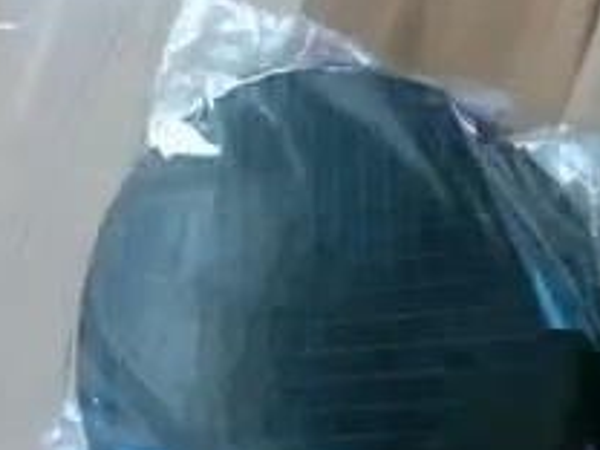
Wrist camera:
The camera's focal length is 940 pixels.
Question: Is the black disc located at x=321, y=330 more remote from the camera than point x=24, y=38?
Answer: no

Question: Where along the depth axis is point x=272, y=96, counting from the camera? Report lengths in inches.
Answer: 4.8 in

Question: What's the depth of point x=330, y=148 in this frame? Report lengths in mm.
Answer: 117 mm

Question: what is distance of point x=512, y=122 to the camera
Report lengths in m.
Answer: 0.105 m

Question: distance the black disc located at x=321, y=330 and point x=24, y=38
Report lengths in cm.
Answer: 6.2 cm

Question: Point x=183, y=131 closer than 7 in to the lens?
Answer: yes

